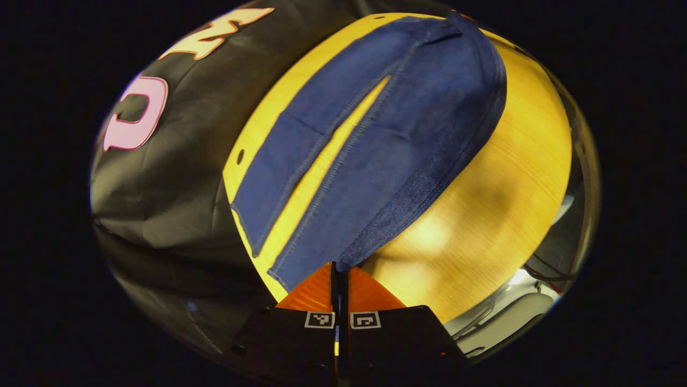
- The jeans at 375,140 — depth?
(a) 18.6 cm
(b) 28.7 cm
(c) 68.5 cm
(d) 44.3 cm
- (a)
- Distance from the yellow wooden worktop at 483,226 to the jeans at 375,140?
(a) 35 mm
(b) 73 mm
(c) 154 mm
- (c)
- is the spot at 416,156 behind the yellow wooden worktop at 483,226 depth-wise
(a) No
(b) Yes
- (b)
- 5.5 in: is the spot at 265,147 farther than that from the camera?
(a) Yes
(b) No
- (a)
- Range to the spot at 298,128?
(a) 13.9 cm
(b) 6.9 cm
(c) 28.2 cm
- (c)
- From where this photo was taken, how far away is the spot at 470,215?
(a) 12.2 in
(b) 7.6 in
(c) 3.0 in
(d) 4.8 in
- (d)
